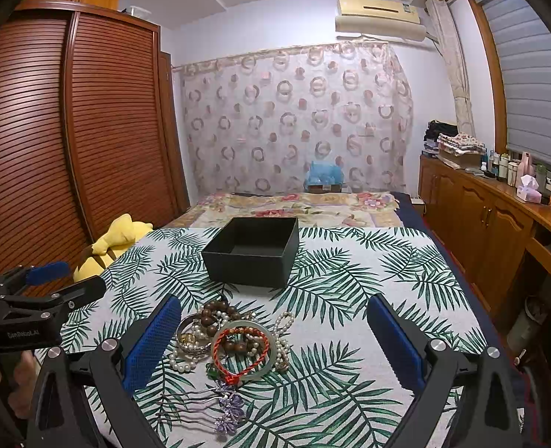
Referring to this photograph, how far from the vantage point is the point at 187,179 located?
246.8cm

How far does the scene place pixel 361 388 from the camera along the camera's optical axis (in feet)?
0.549

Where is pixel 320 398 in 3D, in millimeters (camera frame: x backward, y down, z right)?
(-167, 165, 43)

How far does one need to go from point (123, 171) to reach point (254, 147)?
141.3cm

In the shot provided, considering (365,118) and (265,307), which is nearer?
(265,307)

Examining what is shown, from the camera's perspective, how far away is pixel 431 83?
1.508 meters

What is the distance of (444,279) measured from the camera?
0.275 m

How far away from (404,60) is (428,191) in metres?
1.309

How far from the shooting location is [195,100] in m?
2.063

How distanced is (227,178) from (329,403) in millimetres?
2370

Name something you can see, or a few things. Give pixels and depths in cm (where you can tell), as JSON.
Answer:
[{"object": "red cord bracelet", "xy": [244, 348]}, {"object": "purple flower hair comb", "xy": [227, 409], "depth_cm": 15.8}, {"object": "slatted wardrobe", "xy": [53, 150]}, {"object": "pale jade bangle", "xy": [272, 348]}]

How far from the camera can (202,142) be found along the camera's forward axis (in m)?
2.251

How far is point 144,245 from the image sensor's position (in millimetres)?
498

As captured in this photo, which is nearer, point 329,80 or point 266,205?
point 266,205

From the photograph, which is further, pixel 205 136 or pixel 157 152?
pixel 205 136

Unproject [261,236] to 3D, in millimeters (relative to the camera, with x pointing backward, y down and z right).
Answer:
(-429, 24, -25)

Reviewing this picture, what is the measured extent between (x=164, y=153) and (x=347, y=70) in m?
1.749

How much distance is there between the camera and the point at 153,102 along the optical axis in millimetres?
1163
